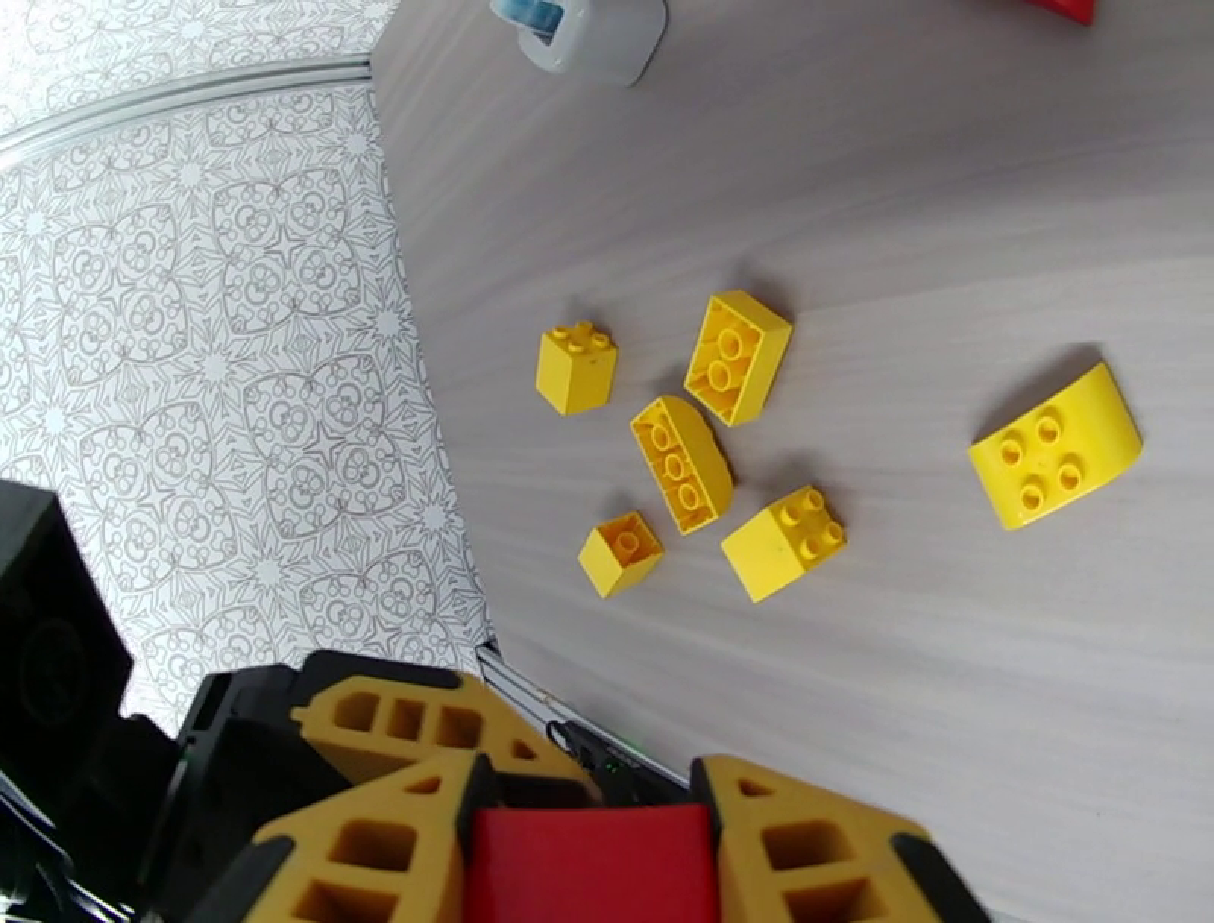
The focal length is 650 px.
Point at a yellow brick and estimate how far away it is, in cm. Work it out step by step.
Location: (738, 355)
Edge pixels: (717, 416), (757, 298)
Apparent span = sqrt((757 - 717)^2 + (416 - 298)^2) = 125 px
Real span: about 5.3 cm
Depth = focal length * real span / apparent span = 650 * 5.3 / 125 = 27.6 cm
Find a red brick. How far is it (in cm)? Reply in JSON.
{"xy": [592, 872], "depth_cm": 6.8}
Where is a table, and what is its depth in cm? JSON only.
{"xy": [909, 228], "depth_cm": 19.4}
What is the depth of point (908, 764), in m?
0.253
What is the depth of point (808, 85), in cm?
20.5
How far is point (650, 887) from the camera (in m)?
0.065
